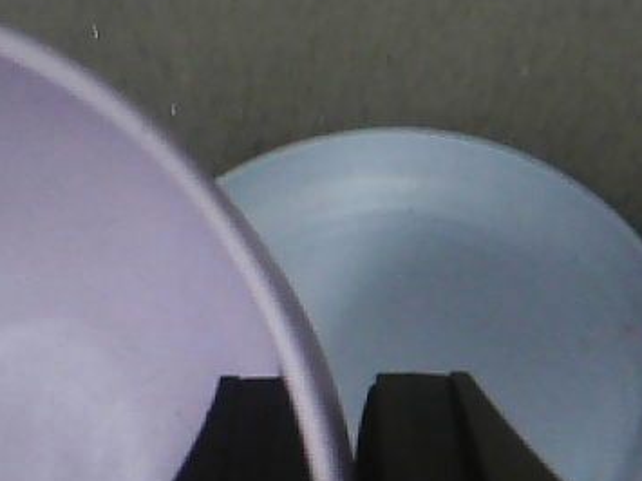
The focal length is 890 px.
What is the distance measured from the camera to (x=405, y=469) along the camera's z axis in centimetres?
9.4

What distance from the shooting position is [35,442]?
6.35 inches

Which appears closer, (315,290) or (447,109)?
(315,290)

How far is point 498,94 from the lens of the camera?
16.13 inches

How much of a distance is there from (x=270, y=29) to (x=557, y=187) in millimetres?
189

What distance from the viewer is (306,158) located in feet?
1.233

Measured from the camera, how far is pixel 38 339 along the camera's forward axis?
161 millimetres

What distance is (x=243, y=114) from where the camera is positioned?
43.5 centimetres

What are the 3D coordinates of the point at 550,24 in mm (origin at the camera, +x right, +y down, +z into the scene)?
(111, -104, 426)

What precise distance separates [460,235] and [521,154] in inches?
1.61

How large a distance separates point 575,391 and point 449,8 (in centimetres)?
21.2

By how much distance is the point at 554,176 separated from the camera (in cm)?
34.6

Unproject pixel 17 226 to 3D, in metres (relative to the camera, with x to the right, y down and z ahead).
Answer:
(-0.051, -0.002, 0.152)

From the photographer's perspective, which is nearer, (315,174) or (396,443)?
(396,443)

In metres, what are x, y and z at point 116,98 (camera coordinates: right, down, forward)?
(-0.026, -0.018, 0.114)

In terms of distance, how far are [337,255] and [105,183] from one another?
22.4 centimetres

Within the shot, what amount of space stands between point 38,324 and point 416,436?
0.085 meters

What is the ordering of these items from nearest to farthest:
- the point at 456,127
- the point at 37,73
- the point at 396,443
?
the point at 396,443
the point at 37,73
the point at 456,127

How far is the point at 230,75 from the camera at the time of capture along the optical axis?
1.478 feet

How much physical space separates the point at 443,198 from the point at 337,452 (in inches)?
10.96

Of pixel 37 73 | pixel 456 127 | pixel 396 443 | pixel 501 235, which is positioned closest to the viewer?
pixel 396 443

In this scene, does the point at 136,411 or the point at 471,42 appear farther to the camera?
the point at 471,42

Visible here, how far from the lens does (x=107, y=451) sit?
158 mm
